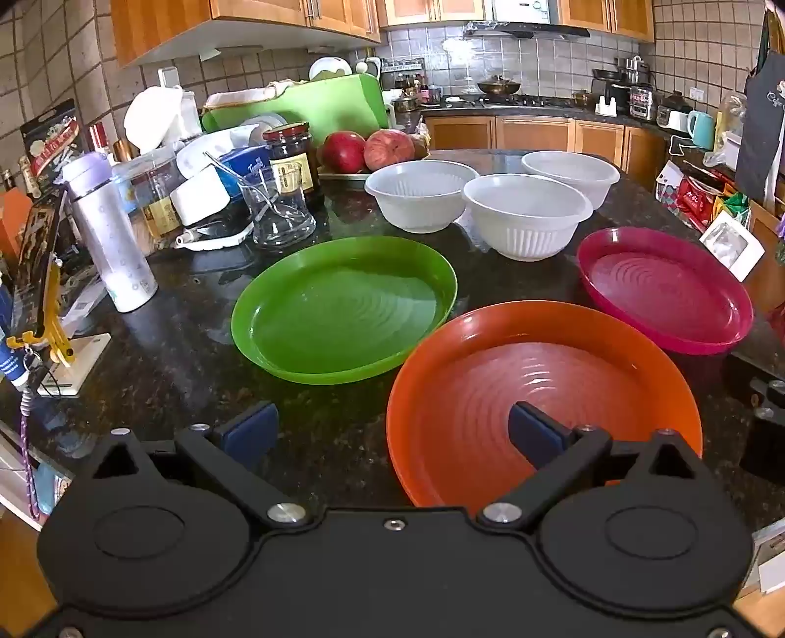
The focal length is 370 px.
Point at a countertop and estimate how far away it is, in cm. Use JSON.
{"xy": [187, 354], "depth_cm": 28.2}
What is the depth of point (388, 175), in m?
0.41
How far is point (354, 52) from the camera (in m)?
2.25
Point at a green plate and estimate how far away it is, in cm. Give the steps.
Pixel: (344, 307)
Edges: (232, 338), (457, 283)
Size in pixels = sqrt((457 - 232)^2 + (338 - 283)^2) = 232 px
Actual size: about 17.8 cm
Distance = focal length * actual size / size in pixels = 370 * 17.8 / 232 = 28.4 cm
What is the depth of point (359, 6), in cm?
148.5
